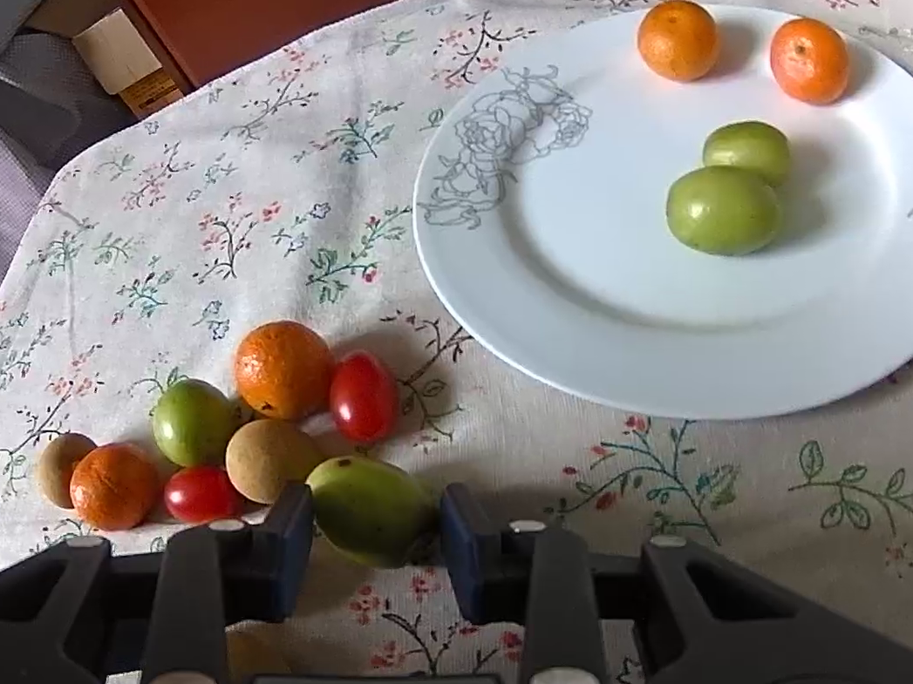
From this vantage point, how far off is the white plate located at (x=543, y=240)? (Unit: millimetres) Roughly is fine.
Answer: About 211 mm.
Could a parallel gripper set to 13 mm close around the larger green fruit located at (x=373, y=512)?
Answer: nope
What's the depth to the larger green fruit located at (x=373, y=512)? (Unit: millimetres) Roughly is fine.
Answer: Roughly 145 mm.
